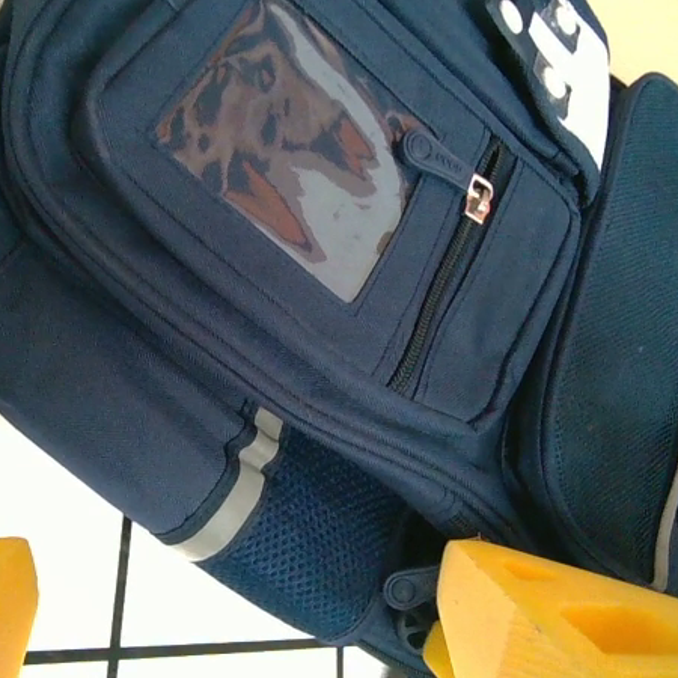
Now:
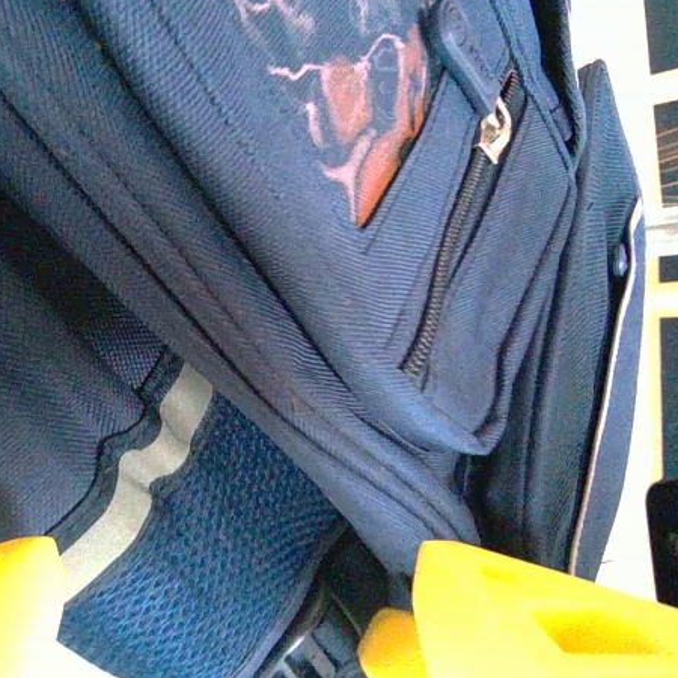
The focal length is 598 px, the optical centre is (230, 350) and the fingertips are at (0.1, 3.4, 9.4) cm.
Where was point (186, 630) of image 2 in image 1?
[314, 568]
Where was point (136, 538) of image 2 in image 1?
[259, 500]
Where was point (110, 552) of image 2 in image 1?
[245, 510]
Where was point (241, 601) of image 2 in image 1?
[348, 547]
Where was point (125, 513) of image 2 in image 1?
[249, 485]
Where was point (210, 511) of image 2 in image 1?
[305, 485]
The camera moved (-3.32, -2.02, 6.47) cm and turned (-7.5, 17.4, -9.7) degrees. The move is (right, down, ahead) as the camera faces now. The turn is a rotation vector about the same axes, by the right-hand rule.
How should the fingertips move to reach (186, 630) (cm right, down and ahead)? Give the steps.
In image 1: (314, 568)
Lens distortion: small
With the camera's turn undone = (314, 568) rotated by (7.5, -17.4, 9.7) degrees = (101, 480)
Parallax in y = 480 − 630 = -150 px
Pixels from centre = 480 − 350 = 130 px
Depth = (focal length × move down − pixels from centre × move ahead) ÷ parallax = (598 × (-2.02) − 130 × 6.47) ÷ (-150) = (-1207.96 − 841.1) ÷ (-150) = -2049.06 ÷ (-150) = 13.7 cm
Right of the camera = (x − centre x) × depth ÷ focal length = (186 − 230) × 13.7 ÷ 598 = -1.0 cm
Down from the camera = (y − centre y) × depth ÷ focal length = (630 − 350) × 13.7 ÷ 598 = 6.4 cm
Offset = (right, down, depth) − fingertips = (-1.0, 6.4, 13.7) − (0.1, 3.4, 9.4) = (-1.1, 3.0, 4.3) cm
Would the fingertips close on that exact spot? no
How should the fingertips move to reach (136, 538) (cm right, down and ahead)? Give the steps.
In image 1: (259, 500)
Lens distortion: small
With the camera's turn undone = (259, 500) rotated by (7.5, -17.4, 9.7) degrees = (56, 410)
Parallax in y = 410 − 538 = -128 px
Pixels from centre = 410 − 350 = 60 px
Depth = (focal length × move down − pixels from centre × move ahead) ÷ parallax = (598 × (-2.02) − 60 × 6.47) ÷ (-128) = (-1207.96 − 388.2) ÷ (-128) = -1596.16 ÷ (-128) = 12.5 cm
Right of the camera = (x − centre x) × depth ÷ focal length = (136 − 230) × 12.5 ÷ 598 = -2.0 cm
Down from the camera = (y − centre y) × depth ÷ focal length = (538 − 350) × 12.5 ÷ 598 = 3.9 cm
Offset = (right, down, depth) − fingertips = (-2.0, 3.9, 12.5) − (0.1, 3.4, 9.4) = (-2.1, 0.5, 3.1) cm
Would the fingertips close on that exact spot? no
